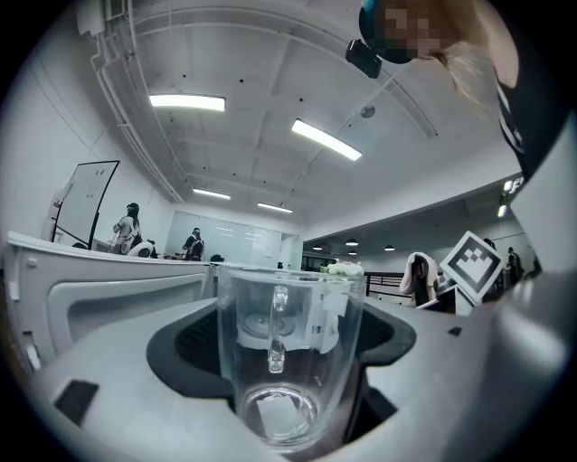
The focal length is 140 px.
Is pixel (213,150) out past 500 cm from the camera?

No.

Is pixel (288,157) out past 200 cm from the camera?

Yes.

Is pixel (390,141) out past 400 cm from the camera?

No.

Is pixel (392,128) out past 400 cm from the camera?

No.

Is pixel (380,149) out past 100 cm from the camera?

Yes.

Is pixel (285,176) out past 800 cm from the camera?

No.

